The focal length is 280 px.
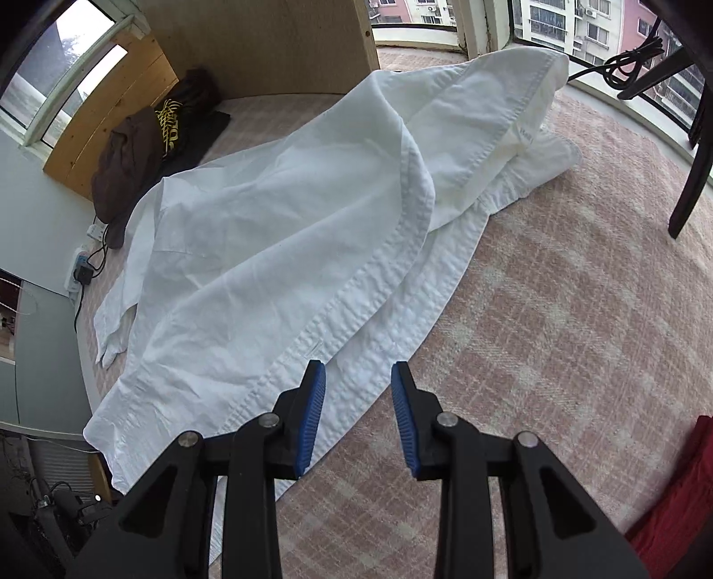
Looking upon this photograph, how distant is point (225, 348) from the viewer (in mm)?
159

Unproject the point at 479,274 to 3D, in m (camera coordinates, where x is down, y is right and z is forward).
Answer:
(-0.013, 0.069, 0.144)

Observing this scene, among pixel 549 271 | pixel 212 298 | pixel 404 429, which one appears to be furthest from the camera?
pixel 212 298

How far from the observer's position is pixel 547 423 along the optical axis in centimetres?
10.7

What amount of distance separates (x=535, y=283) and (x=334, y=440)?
0.468ft

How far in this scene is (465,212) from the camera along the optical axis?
150 millimetres

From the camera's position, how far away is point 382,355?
0.144 meters

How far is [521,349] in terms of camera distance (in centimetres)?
12.4

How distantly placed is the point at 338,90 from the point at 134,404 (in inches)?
14.97

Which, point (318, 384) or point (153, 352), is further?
point (153, 352)

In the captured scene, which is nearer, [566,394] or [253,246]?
[566,394]

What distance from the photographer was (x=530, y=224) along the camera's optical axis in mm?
140

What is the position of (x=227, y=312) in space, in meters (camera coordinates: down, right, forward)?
(0.009, -0.081, 0.159)

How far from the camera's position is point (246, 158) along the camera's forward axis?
0.248m

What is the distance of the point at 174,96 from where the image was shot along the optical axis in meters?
0.304

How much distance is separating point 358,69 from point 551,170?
201 millimetres

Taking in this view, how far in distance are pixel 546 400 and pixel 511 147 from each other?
15.3 centimetres

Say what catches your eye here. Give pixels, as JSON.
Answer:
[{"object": "wooden panel", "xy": [267, 45]}]
